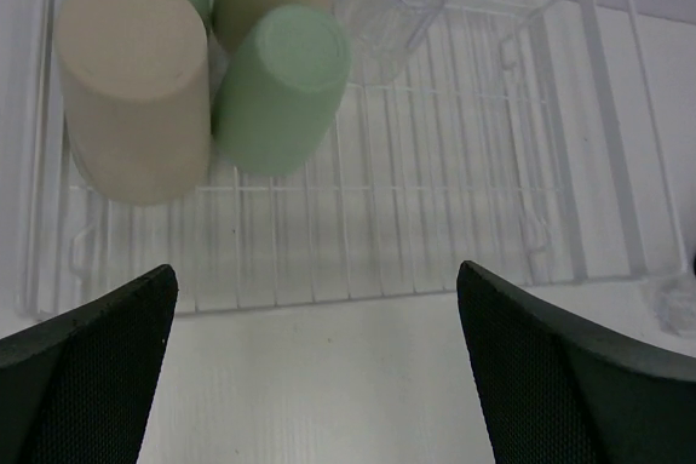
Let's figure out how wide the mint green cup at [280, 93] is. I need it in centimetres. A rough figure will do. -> 7 centimetres
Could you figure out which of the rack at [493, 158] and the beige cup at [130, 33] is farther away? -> The rack
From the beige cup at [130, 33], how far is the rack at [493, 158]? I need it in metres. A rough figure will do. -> 0.36 metres
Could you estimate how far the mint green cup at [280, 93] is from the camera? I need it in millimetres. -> 249 millimetres
